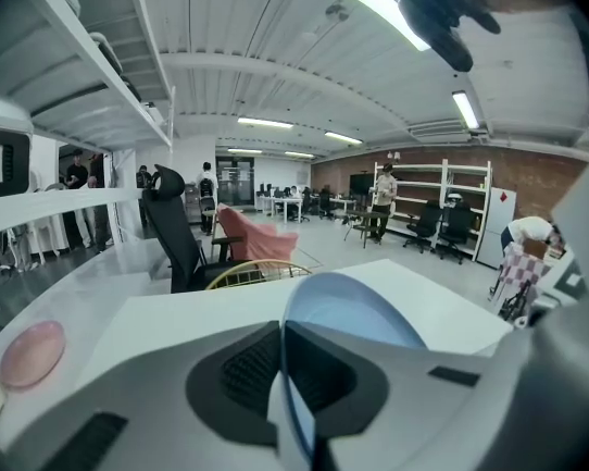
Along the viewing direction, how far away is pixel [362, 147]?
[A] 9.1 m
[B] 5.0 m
B
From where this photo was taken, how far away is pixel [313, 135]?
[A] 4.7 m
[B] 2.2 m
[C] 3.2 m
A
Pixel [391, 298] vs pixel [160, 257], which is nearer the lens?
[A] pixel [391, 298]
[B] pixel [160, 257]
A
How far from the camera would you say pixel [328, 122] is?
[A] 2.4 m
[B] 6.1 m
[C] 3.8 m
C
